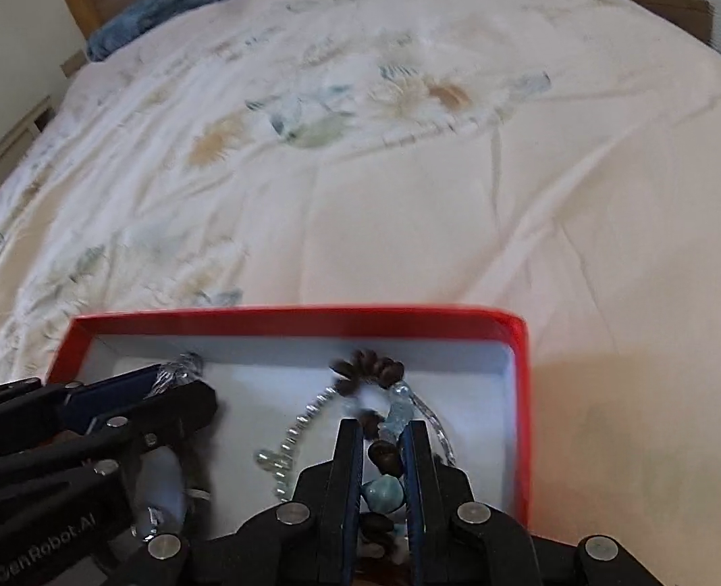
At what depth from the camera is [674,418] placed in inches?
3.95

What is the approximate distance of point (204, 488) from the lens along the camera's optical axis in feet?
0.462

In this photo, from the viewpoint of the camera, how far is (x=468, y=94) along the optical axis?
0.882 ft

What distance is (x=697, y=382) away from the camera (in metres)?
0.103

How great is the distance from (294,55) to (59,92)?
198.3cm

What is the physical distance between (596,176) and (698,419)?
0.398 feet

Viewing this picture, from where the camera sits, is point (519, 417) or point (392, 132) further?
point (392, 132)

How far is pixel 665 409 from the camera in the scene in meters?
0.103

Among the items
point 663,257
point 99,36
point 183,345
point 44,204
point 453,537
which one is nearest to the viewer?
point 453,537

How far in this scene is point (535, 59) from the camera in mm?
293

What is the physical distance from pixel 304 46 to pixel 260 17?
0.375 metres

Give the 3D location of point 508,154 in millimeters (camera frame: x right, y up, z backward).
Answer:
(77, 74, -202)

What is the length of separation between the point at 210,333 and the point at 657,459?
16.5 cm

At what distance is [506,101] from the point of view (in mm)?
248

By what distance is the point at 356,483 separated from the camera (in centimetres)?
8.5

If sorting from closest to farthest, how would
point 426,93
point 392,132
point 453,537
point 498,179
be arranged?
point 453,537, point 498,179, point 392,132, point 426,93

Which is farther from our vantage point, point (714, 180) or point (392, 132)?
point (392, 132)

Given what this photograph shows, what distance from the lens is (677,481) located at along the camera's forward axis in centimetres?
8.9

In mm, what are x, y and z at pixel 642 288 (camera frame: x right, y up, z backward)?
(105, 3, -130)

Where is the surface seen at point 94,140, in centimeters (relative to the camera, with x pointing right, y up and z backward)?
(-45.4, 26.7, -57.3)

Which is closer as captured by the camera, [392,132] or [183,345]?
[183,345]

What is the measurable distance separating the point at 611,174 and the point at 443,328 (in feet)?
0.413

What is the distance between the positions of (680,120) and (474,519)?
26.4 cm
